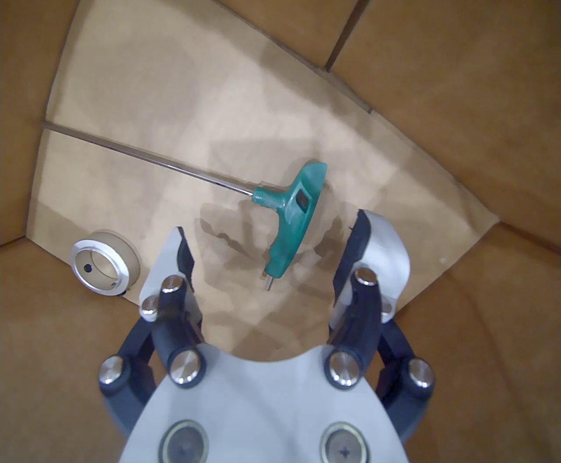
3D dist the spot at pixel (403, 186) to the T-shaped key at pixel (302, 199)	0.07 metres
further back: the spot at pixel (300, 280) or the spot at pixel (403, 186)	The spot at pixel (300, 280)
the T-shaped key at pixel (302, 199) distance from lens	0.12 metres
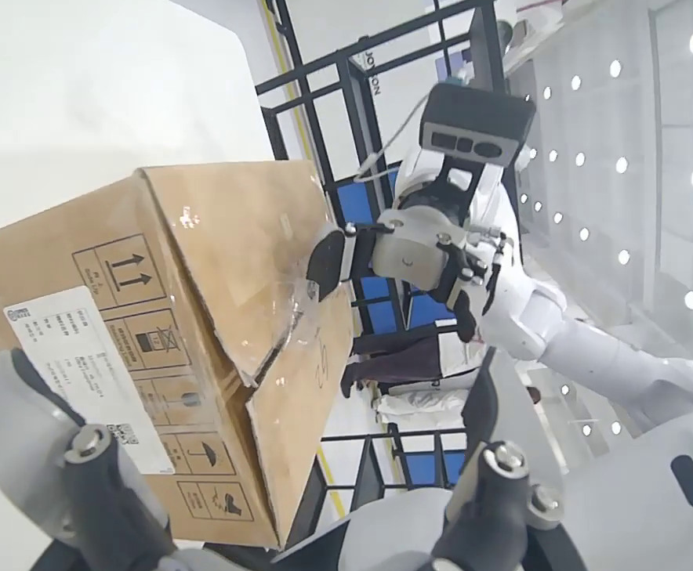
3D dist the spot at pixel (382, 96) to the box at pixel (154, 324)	3.14 metres
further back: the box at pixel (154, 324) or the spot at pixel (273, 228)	The spot at pixel (273, 228)
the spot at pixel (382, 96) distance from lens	2.97 metres
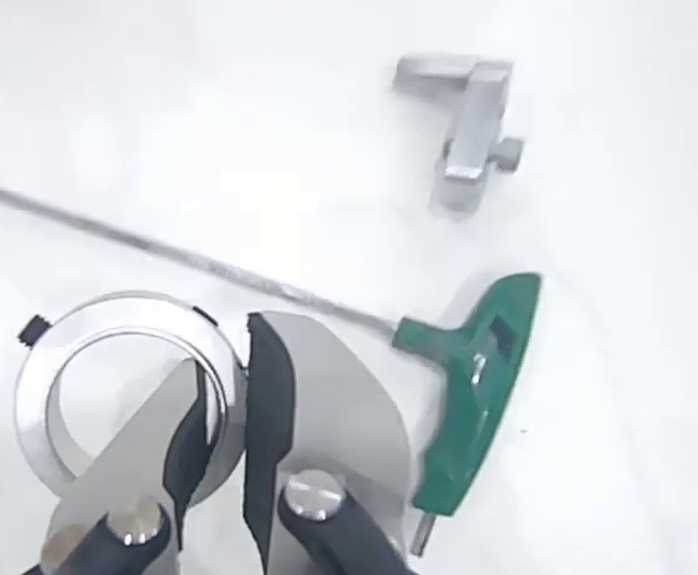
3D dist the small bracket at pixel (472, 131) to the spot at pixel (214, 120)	0.08 metres
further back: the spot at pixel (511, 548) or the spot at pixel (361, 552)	The spot at pixel (511, 548)
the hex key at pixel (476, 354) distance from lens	0.18 metres
